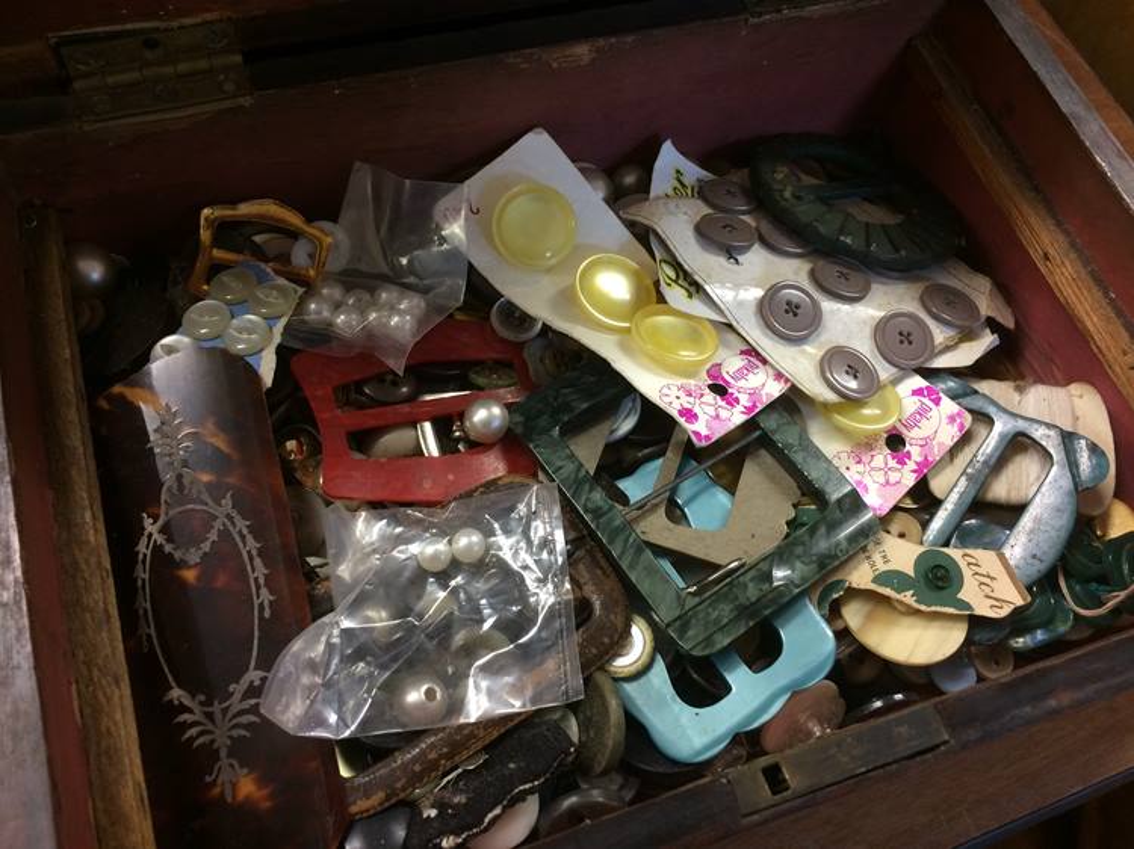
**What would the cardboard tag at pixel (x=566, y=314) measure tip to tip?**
92 mm

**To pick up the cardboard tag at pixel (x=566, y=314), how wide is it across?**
28 mm

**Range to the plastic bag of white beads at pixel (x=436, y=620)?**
328 mm

